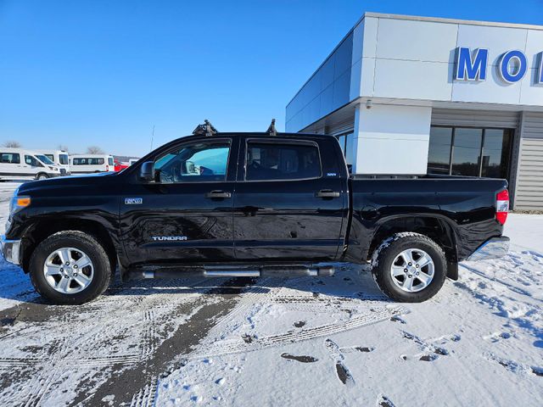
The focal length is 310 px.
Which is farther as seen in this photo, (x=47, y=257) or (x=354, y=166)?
(x=354, y=166)

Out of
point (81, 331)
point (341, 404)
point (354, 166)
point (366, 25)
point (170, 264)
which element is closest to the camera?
point (341, 404)

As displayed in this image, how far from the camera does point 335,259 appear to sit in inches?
145

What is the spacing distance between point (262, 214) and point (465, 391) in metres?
2.26

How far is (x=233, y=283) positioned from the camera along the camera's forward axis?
4152 millimetres

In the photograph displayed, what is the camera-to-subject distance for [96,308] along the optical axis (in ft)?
11.1

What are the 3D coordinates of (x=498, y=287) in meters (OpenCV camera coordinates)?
(2.87, 1.07, 3.98)

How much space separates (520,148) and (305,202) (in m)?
11.0

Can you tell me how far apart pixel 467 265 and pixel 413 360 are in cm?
310

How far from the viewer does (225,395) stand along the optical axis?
6.88ft

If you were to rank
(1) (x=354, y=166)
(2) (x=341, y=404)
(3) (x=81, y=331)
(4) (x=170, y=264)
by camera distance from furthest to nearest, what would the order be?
(1) (x=354, y=166), (4) (x=170, y=264), (3) (x=81, y=331), (2) (x=341, y=404)

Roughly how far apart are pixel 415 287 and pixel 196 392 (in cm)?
261

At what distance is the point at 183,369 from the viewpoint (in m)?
2.38

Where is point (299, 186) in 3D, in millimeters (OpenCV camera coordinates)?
(309, -195, 3525)

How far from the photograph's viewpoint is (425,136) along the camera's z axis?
1030 cm

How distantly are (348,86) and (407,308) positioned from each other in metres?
8.35

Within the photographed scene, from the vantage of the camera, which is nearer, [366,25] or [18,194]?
[18,194]

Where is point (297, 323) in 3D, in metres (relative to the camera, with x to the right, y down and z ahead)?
(0.25, 1.18, 3.08)

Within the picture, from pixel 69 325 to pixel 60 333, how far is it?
6.1 inches

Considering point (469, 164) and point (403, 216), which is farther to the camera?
point (469, 164)

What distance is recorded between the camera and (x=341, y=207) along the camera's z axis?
11.5 ft

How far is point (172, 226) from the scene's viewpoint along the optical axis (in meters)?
3.44

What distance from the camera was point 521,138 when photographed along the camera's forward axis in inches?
418
